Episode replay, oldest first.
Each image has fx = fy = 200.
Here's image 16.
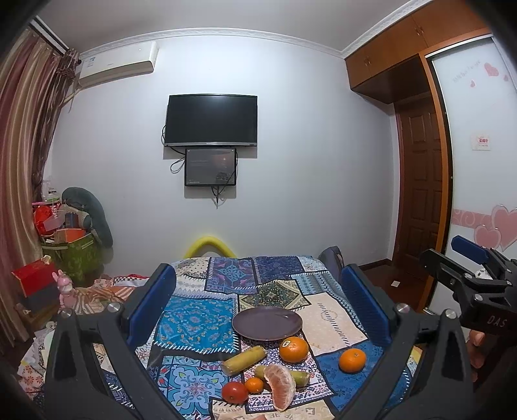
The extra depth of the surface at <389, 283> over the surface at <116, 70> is 0.56m.
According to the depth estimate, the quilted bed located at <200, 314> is 0.52m from the camera.
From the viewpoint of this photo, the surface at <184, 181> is 1.40m away.
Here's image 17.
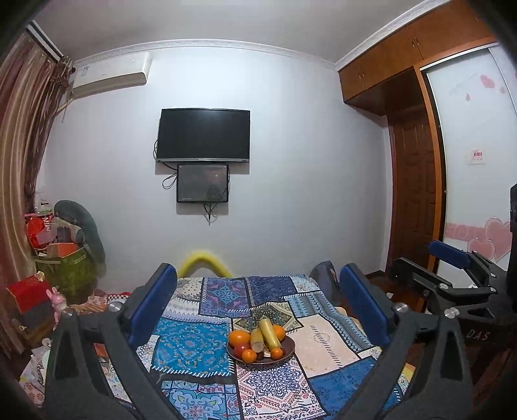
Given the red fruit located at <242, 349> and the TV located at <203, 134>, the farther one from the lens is the TV.
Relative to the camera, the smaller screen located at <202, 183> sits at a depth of 1.42m.
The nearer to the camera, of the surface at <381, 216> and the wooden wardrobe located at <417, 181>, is the wooden wardrobe located at <417, 181>.
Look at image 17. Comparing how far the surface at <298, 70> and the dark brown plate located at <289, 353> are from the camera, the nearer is the dark brown plate located at <289, 353>.
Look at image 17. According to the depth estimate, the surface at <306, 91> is 1.68m from the camera.
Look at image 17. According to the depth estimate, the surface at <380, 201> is 2.01m from the camera.
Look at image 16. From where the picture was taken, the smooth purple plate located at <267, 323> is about 0.50m away.
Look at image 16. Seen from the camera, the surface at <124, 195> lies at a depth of 1.35m.
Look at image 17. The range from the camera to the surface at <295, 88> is 1.65m.
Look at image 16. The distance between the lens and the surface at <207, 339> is 0.41m.
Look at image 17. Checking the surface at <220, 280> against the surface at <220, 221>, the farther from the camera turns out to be the surface at <220, 221>.
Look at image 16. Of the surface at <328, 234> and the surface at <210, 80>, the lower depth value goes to the surface at <210, 80>.
